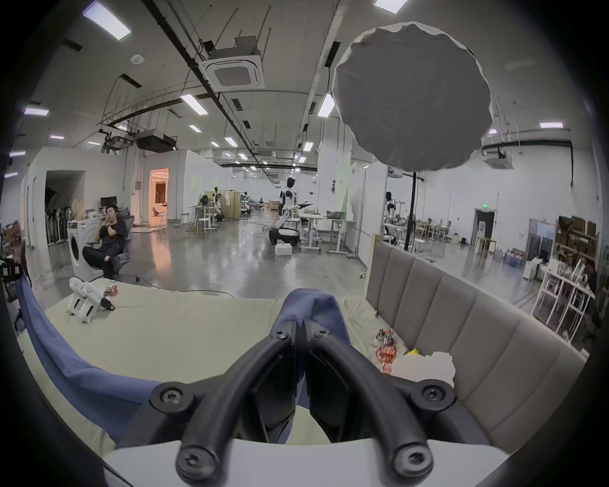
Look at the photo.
Q: How far away from the viewer does the surface at (384, 248) sit?
A: 0.85 meters
Q: What's the camera's distance to the surface at (416, 125)?
A: 0.65 meters
Q: how far between the surface at (416, 161) and the surface at (416, 125)
A: 0.21 meters
Q: depth of the surface at (212, 286)
A: 2.02 meters
